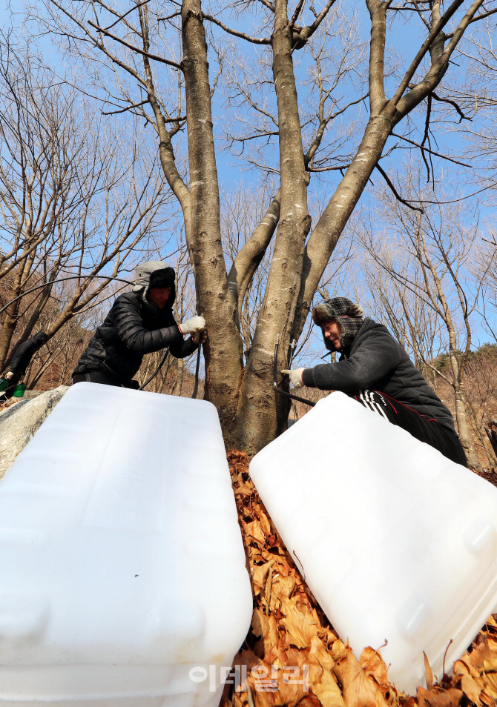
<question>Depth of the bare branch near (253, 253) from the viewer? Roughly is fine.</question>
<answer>253 centimetres</answer>
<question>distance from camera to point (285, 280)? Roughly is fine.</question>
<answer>209 centimetres</answer>
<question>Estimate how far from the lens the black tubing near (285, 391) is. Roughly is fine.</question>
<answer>207 centimetres</answer>
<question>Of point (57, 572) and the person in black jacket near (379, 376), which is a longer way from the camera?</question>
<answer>The person in black jacket near (379, 376)</answer>
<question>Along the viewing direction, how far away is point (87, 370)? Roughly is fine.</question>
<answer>233 centimetres</answer>
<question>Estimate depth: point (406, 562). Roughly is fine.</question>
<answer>104 centimetres</answer>
